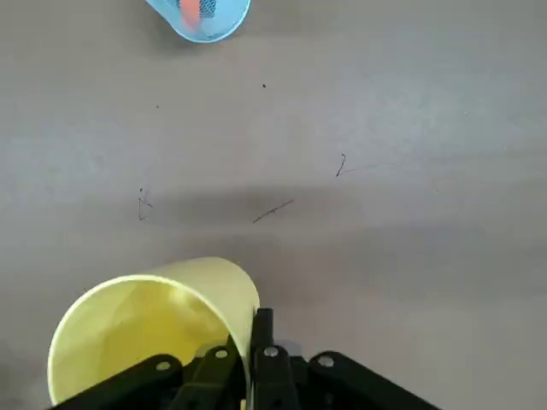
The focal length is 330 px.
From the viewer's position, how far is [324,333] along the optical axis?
0.31 meters

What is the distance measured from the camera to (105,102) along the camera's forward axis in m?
0.32

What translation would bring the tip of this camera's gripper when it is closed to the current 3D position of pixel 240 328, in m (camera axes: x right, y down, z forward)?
(-0.004, -0.009, -0.033)

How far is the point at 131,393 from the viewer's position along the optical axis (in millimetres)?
90

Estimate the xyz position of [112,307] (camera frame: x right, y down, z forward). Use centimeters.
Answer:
(-7.5, 4.6, 15.2)

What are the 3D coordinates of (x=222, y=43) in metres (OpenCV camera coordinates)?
(-0.046, -0.145, 0.292)

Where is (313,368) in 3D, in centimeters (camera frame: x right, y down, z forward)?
(1.2, 5.0, 10.1)

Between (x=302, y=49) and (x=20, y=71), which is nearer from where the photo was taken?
(x=302, y=49)

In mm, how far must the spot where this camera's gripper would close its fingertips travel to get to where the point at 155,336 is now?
59

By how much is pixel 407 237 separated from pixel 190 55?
25.3 centimetres

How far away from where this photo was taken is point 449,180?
0.28m

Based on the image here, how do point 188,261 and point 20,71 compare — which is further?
point 20,71

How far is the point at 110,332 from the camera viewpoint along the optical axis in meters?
0.15

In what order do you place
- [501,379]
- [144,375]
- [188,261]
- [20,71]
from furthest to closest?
[20,71], [501,379], [188,261], [144,375]

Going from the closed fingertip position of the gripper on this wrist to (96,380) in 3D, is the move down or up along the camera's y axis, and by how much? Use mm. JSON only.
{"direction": "down", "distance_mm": 21}

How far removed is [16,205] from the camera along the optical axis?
351mm

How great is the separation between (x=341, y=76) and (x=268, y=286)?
20.0cm

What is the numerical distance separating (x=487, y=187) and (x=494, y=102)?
0.225 ft

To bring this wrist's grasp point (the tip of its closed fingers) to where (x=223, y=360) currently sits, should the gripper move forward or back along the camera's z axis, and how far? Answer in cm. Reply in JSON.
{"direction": "back", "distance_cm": 5.0}

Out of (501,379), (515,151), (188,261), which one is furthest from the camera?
(501,379)

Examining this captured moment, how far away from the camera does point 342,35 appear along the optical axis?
27.5 centimetres

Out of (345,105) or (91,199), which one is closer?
(345,105)

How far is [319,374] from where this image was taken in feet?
0.32

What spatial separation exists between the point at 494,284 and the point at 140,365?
293 mm

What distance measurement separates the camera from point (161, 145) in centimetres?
31.5

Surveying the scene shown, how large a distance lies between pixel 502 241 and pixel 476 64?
0.481 ft

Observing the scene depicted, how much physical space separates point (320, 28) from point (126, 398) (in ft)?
0.94
